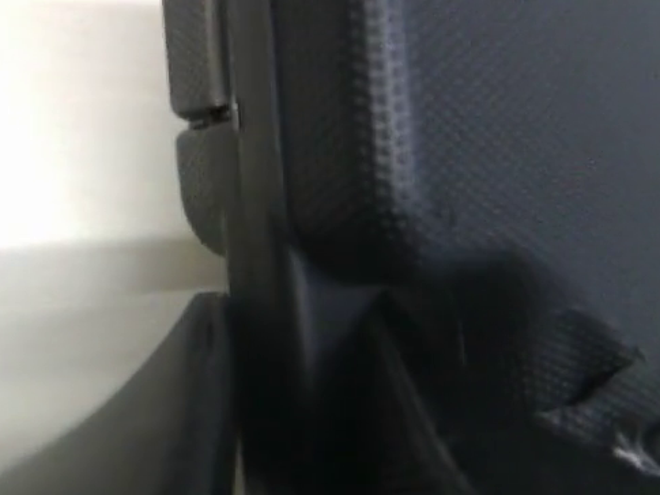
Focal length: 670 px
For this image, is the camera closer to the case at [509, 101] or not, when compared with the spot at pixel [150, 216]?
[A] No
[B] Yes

[B] Yes

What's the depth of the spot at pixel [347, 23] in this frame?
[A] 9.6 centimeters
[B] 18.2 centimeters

[A] 9.6 centimeters

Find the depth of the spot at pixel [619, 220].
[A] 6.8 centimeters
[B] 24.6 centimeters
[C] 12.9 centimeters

[C] 12.9 centimeters

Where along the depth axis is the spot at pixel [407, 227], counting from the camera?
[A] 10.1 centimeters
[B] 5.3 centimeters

[A] 10.1 centimeters

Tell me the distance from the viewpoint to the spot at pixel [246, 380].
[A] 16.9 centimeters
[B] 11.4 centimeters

[B] 11.4 centimeters

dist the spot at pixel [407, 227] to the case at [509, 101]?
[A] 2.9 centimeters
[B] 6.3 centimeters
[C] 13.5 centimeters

[A] 2.9 centimeters

